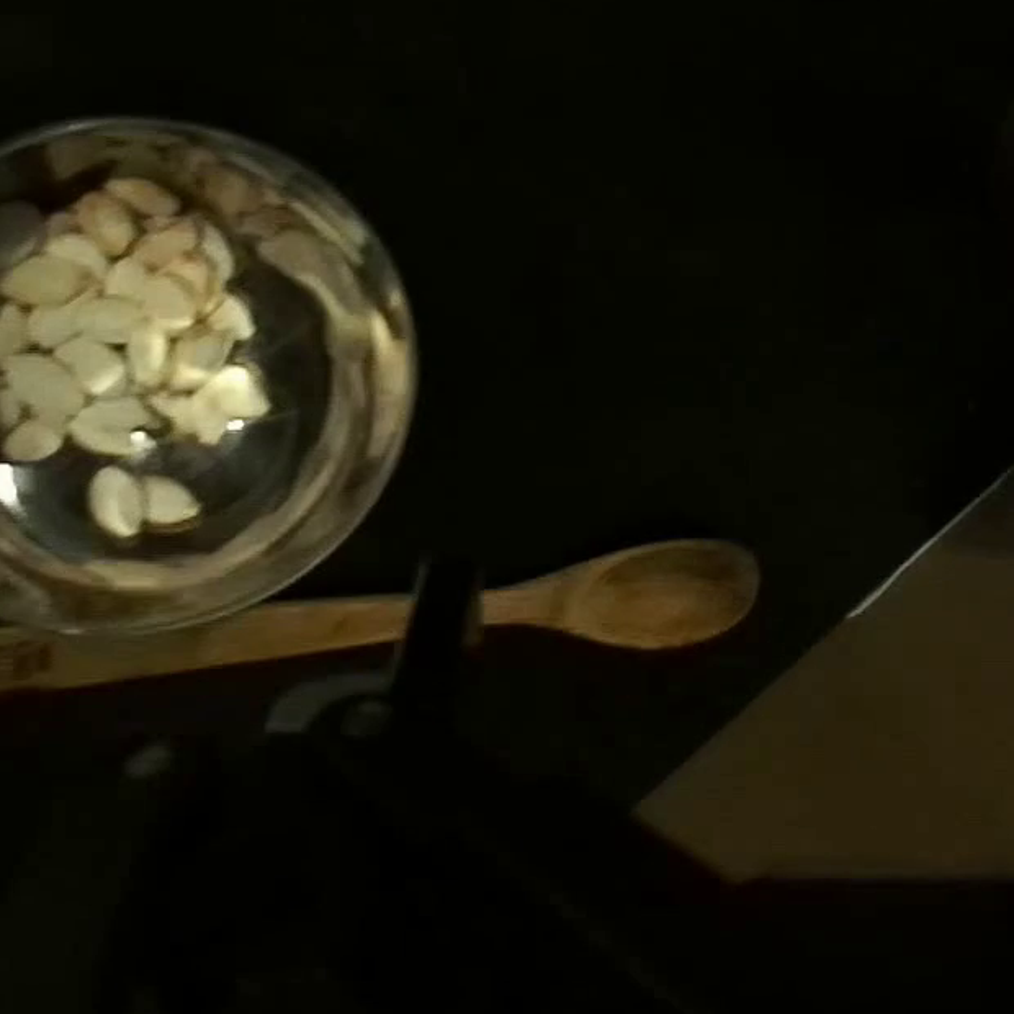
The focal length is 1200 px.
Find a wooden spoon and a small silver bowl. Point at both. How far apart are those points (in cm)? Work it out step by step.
Wooden spoon: pixel (661, 601), depth ~ 44.6 cm
Small silver bowl: pixel (300, 447), depth ~ 30.8 cm
Gap across the image ~ 11.7 cm
Depth gap = 44.6 - 30.8 = 13.8 cm
Total distance = sqrt(gap across the image**2 + depth gap**2) = sqrt(11.7**2 + 13.8**2) = 18.1 cm
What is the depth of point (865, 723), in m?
0.486
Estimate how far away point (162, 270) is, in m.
0.291
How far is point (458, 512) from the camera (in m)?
0.392
